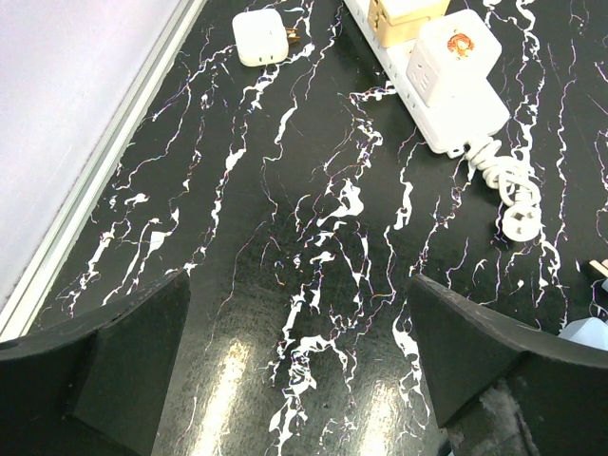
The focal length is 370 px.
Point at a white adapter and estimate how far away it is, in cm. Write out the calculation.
Pixel: (260, 35)
Edge pixels: (236, 42), (285, 32)
Apparent span = √((285 - 236)² + (42 - 32)²) = 50 px
Physical span ≈ 5.6 cm
Depth = focal length × physical span / apparent span = 370 × 5.6 / 50 = 41.4 cm
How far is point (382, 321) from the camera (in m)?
0.325
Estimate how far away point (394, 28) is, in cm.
36.1
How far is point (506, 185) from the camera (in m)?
0.356
